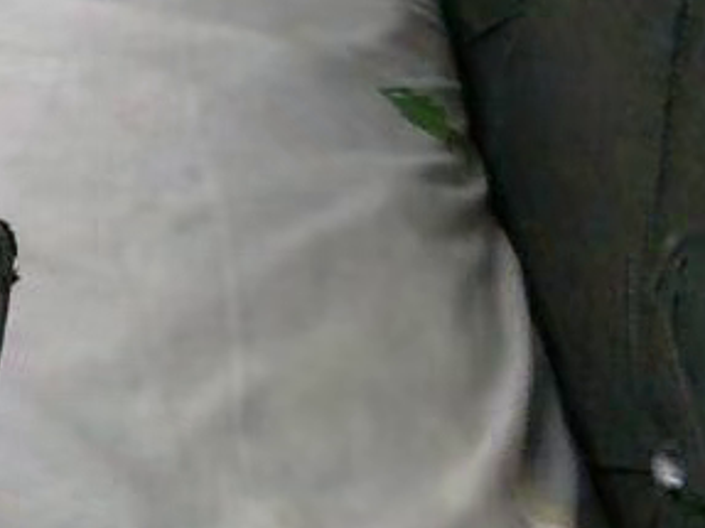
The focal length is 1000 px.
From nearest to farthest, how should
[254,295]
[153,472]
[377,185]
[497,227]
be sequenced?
[153,472]
[254,295]
[377,185]
[497,227]

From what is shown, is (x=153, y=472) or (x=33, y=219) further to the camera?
(x=33, y=219)

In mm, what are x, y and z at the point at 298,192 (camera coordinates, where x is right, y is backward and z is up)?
(-22, -408, 29)

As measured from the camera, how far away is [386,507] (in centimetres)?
33.1

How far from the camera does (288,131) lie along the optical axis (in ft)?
1.410

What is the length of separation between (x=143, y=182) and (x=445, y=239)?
12.8 centimetres

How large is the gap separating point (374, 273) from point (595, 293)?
88 millimetres

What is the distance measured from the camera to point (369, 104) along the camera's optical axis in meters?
0.464

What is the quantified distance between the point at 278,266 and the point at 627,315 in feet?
0.423

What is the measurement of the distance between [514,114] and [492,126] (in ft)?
0.113

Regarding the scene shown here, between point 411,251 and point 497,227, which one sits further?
point 497,227

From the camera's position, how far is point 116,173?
402mm

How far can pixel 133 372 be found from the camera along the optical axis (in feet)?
1.142

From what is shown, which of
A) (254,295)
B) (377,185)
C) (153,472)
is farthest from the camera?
(377,185)

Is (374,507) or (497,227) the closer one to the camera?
(374,507)

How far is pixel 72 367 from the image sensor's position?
0.349m

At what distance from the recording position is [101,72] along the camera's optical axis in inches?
17.55

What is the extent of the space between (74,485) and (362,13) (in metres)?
0.296

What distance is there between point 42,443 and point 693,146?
23.7 cm

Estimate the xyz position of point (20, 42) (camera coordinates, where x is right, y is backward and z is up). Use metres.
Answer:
(-0.162, -0.473, 0.108)

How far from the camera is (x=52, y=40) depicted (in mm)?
468

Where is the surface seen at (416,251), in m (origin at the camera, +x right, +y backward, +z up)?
(0.026, -0.412, 0.005)

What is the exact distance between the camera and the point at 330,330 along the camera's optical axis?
37.1 cm
